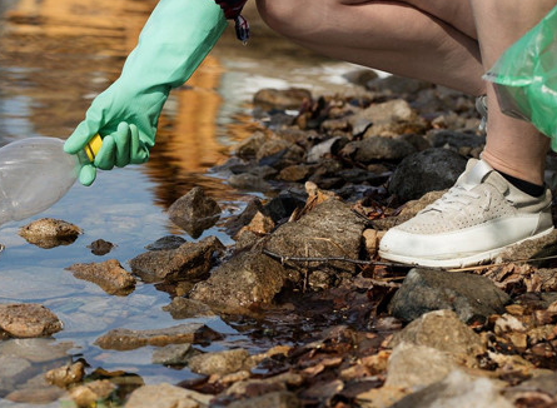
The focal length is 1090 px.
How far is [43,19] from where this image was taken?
20.8 feet

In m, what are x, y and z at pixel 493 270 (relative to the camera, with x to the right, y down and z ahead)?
(0.50, 0.16, 2.59)

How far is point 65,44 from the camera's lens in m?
5.68

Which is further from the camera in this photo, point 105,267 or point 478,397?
point 105,267

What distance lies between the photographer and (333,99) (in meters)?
4.74

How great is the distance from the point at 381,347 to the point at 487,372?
0.77 ft

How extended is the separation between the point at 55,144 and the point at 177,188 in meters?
0.59

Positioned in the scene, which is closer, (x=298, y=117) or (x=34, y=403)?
(x=34, y=403)

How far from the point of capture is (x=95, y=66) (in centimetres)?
514

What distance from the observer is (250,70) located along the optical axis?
5.36 meters

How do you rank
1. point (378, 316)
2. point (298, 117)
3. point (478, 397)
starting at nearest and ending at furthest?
point (478, 397), point (378, 316), point (298, 117)

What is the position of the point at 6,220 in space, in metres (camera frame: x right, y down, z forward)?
(-0.75, 0.05, 2.99)

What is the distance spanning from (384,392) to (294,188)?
159 centimetres

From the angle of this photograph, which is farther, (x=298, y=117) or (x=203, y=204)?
(x=298, y=117)

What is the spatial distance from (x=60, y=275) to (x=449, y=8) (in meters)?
1.26

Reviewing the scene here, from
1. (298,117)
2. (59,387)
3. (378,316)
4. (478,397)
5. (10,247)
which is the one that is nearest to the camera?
(478,397)

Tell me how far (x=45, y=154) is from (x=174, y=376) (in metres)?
1.13

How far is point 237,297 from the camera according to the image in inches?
98.0

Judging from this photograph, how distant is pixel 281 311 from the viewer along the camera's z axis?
2.48 metres

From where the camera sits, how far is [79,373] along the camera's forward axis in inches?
81.5

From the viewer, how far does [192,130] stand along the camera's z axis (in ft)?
13.9

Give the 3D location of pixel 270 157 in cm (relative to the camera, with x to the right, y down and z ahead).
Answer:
(-3, -16, 385)

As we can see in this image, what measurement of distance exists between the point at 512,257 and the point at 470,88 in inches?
28.9
